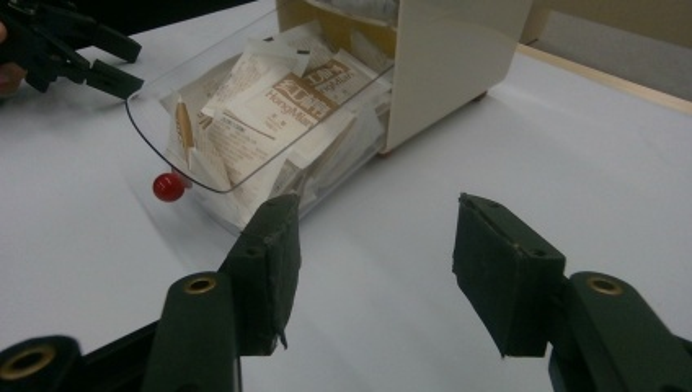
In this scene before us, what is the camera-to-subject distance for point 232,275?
0.235 feet

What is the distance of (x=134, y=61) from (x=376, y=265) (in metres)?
0.350

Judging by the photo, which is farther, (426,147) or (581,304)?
(426,147)

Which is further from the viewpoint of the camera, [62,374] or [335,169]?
[335,169]

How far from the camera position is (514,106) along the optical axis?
31.7 cm

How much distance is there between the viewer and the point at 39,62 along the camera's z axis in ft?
0.902

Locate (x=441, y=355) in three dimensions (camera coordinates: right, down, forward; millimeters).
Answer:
(47, 78, 172)

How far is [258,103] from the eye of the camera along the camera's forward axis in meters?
0.213

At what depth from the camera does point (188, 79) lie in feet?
0.775

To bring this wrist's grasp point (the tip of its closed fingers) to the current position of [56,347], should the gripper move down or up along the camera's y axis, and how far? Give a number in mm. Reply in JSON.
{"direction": "down", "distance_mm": 18}

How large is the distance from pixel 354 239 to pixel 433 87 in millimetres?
115

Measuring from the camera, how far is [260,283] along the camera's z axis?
7.2 cm

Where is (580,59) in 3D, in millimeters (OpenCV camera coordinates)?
(1135, -657, 1701)

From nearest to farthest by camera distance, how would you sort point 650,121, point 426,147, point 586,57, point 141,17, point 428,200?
point 428,200 → point 426,147 → point 650,121 → point 141,17 → point 586,57

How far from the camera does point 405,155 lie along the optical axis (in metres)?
0.270

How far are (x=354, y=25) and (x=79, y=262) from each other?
23.1 centimetres

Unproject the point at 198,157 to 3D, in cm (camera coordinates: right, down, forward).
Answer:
(-7.1, -1.8, 17.1)

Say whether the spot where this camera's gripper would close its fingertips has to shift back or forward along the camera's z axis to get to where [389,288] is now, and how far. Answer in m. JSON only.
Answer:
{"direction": "forward", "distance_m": 0.084}

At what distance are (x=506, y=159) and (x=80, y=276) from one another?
0.292 m

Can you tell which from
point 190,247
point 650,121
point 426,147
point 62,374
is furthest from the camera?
point 650,121

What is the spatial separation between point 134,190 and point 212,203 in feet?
0.300

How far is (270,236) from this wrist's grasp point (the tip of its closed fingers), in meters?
0.043

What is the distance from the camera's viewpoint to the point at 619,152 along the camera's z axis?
276mm

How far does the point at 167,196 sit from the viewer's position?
203mm

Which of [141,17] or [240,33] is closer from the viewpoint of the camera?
[240,33]

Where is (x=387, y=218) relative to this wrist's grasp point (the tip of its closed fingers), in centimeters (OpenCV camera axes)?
(1.8, 0.8, 11.8)

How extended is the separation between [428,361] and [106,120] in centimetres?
31.7
